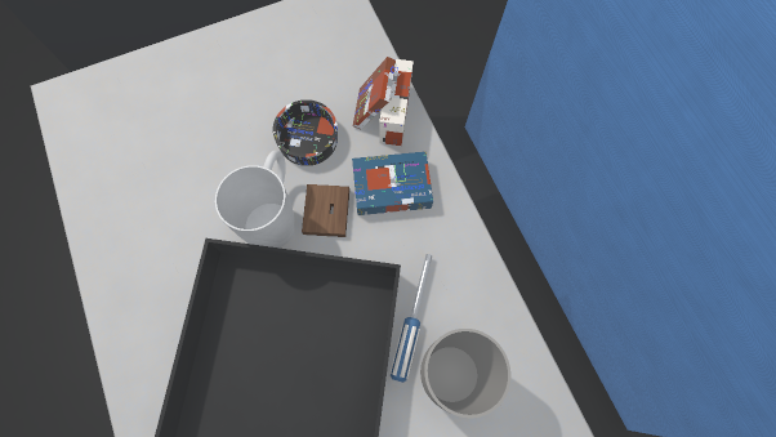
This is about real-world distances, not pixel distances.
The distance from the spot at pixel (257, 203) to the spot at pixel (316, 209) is 7.8 cm.
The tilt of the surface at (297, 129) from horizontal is 0 deg.
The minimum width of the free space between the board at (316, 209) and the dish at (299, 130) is 3.1 cm.
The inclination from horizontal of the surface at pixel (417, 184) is 0 deg.
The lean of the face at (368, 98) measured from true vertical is 26 deg.
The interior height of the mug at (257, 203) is 10.0 cm.
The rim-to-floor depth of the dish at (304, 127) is 2.7 cm.
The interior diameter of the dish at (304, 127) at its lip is 7.7 cm.
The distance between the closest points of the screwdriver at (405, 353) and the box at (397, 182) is 6.3 cm.
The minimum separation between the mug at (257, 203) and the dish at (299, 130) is 2.0 cm.
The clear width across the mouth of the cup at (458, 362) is 7.7 cm.
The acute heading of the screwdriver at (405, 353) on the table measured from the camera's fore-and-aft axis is 11 deg.
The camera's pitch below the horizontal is 71 deg.
